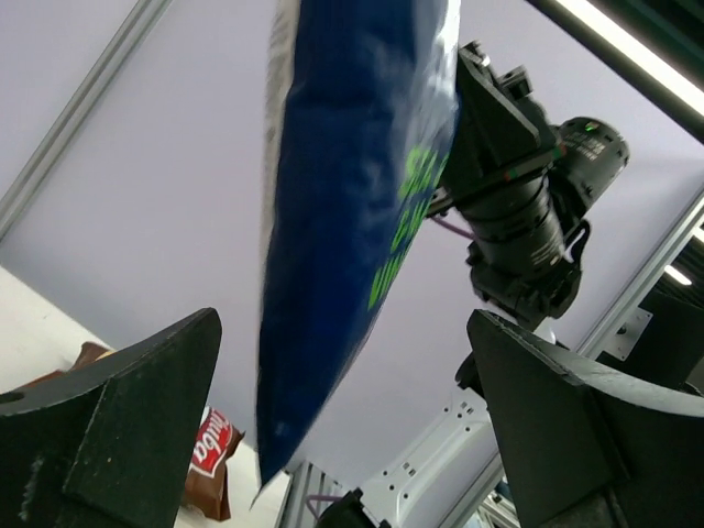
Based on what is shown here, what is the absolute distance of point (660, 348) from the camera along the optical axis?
845 mm

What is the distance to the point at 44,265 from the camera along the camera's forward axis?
2.680 ft

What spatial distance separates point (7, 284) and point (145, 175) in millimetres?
291

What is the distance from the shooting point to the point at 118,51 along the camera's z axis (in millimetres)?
781

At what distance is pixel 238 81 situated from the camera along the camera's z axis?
0.796 m

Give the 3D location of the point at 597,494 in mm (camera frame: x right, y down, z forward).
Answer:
(45, 42, 78)

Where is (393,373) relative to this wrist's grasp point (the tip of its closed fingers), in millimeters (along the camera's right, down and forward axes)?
(77, 182, 669)

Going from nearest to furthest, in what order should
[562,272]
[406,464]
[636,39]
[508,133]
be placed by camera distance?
[508,133] → [562,272] → [406,464] → [636,39]

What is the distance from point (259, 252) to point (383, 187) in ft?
2.414

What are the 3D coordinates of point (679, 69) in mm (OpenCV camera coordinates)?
(1641, -999, 2138)

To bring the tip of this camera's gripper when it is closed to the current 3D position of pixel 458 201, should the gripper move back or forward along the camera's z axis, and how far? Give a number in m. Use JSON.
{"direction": "forward", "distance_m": 0.089}

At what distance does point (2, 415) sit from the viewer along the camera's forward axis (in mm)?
62

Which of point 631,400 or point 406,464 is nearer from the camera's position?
point 631,400

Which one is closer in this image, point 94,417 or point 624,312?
point 94,417

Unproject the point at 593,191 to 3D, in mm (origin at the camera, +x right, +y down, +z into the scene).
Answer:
(169, -53, 299)

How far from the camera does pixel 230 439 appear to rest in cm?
61.1

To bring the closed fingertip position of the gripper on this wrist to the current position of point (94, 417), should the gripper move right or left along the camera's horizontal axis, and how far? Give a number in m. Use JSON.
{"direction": "left", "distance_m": 0.046}

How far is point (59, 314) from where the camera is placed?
728mm

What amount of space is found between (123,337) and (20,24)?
1.723ft

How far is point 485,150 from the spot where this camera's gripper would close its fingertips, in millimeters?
122

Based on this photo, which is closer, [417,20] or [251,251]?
[417,20]

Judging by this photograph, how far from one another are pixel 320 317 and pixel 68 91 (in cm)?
88.8

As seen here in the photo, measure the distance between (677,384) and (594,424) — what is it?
37.55 inches

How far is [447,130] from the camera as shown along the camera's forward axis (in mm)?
117

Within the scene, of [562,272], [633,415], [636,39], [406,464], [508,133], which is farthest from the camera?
[636,39]

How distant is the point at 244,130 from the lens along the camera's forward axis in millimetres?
799

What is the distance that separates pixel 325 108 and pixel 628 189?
0.875 metres
